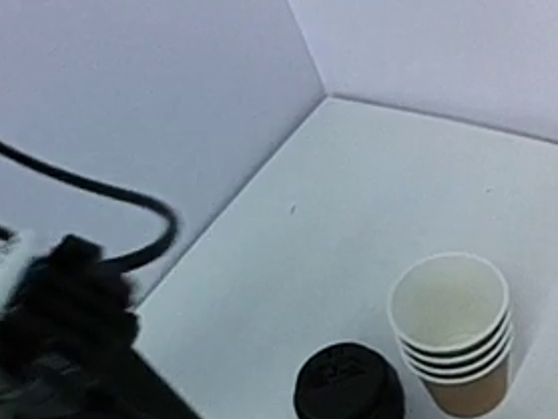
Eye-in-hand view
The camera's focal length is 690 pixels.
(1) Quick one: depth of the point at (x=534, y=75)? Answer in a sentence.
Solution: It's 70.6cm away.
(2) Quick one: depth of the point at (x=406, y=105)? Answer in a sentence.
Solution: It's 87.1cm away.
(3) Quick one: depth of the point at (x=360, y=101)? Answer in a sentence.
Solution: It's 91.6cm away.
